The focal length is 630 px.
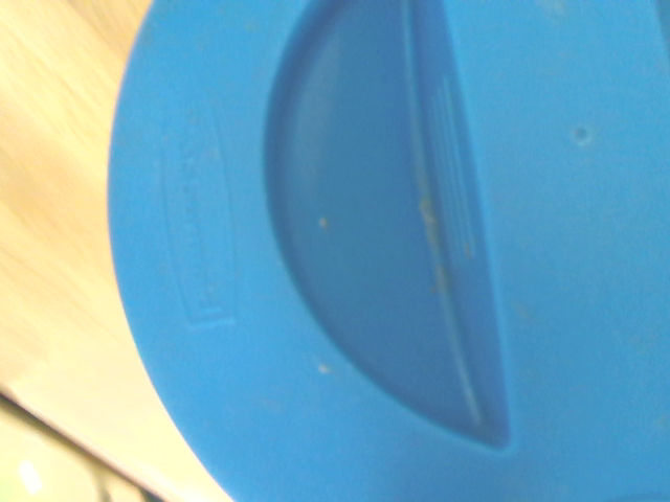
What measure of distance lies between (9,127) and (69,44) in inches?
2.25

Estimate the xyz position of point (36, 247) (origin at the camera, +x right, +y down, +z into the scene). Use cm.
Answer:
(-17.6, 0.1, 37.6)

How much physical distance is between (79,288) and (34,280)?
0.026 metres

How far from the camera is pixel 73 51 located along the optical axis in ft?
1.050

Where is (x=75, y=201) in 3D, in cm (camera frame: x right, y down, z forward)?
(-14.8, -2.5, 36.4)

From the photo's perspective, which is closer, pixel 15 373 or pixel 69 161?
pixel 69 161

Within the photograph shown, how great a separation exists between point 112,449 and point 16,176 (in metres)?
0.224

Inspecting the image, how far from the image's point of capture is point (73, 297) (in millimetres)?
399

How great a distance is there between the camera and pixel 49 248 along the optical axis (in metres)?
0.378

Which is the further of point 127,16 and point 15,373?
point 15,373

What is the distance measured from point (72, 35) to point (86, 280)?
150 mm

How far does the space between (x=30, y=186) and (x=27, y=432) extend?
0.654ft

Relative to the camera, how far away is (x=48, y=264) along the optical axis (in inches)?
15.10

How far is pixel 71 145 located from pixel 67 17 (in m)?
0.068

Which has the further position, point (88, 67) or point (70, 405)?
point (70, 405)

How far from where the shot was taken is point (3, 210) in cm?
36.1

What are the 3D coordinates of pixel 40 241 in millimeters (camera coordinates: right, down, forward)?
(-173, -2, 375)

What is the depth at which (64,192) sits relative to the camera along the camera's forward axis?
36.0 centimetres

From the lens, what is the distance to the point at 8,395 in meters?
0.434

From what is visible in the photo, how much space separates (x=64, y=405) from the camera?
17.50 inches

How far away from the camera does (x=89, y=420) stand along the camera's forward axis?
1.492ft
